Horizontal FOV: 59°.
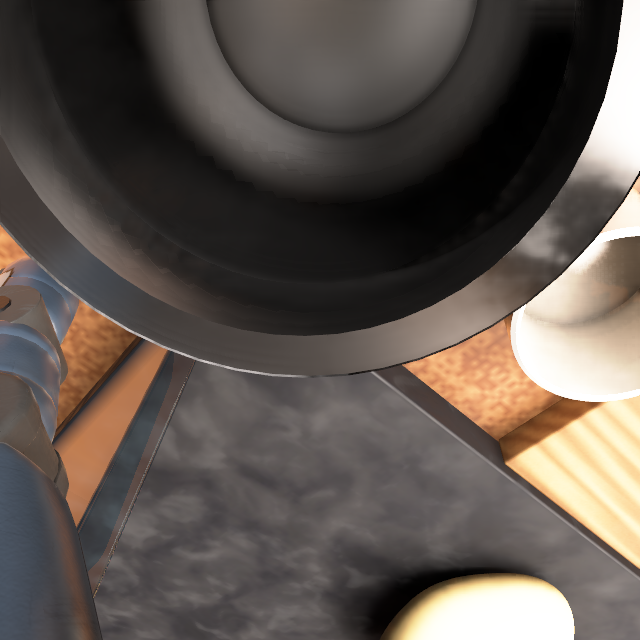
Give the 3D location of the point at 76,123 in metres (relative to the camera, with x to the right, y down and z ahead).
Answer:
(-0.064, -0.052, 0.150)

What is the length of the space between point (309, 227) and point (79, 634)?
15.7 cm

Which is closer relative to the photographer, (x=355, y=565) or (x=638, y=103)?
(x=638, y=103)

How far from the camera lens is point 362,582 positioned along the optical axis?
1.388 ft

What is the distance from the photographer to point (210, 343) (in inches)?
4.48

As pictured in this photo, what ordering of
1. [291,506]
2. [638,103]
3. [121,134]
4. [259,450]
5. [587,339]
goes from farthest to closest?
[291,506] > [259,450] > [587,339] > [121,134] > [638,103]

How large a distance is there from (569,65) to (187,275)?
0.269 feet

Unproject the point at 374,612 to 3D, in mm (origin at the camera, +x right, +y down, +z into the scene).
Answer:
(42, 228, 443)

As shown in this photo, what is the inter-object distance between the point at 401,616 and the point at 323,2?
364mm

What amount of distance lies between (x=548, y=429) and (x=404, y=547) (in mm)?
132

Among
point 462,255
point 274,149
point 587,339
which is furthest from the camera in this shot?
point 587,339

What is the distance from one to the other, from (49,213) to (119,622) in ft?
1.59

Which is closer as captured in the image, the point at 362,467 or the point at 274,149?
the point at 274,149

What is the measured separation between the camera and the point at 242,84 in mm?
265

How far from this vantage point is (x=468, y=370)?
34.7 centimetres

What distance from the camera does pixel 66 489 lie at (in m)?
0.09

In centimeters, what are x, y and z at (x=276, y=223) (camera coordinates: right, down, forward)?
(-1.5, -3.4, 19.8)

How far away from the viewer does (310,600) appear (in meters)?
0.44

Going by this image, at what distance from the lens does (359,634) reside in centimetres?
46.2

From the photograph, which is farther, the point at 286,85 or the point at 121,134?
the point at 286,85

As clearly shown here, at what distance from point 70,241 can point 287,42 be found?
0.617 ft

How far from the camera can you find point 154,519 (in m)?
0.40

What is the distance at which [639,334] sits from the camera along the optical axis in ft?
0.94
